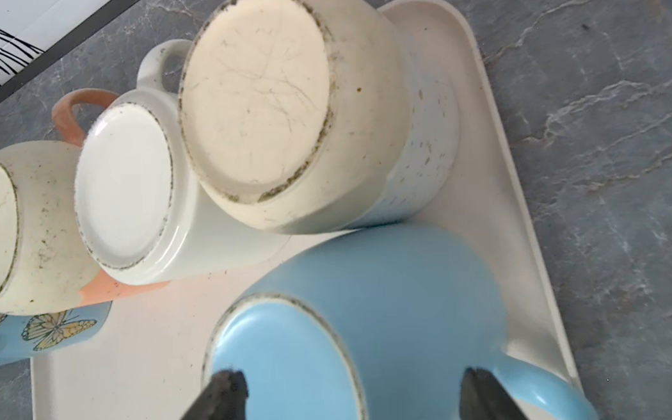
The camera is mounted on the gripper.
Operator: What's the distance from my viewpoint to the spot at (184,84), in inches? No need to be exact. Digits only.
Robot: 6
Operator: Looking at this photo, would you say the spot at (22,302) is nearer to the camera than the spot at (215,216)? (yes/no)
Robot: no
Operator: Tell me if the spot at (157,199) is beyond 5.5 inches from the camera. (yes/no)
Robot: yes
Operator: How far off is the spot at (509,330) from whoever took this picture, in inches? No need to be exact. Digits only.
Robot: 7
